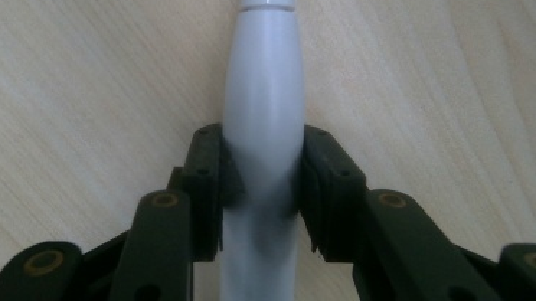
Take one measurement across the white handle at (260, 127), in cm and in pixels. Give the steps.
Actual span ≈ 2.1 cm
Endpoints: (223, 127), (302, 128)
Apparent span = √((302 - 223)² + (128 - 127)²) = 79 px
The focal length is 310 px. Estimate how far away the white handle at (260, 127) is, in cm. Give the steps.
Depth = focal length × actual span / apparent span = 310 × 2.1 / 79 = 8.2 cm
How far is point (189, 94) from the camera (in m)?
0.110
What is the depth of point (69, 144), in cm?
11.4
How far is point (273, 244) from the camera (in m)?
0.084
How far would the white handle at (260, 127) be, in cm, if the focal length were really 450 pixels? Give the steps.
Depth = focal length × actual span / apparent span = 450 × 2.1 / 79 = 12.0 cm
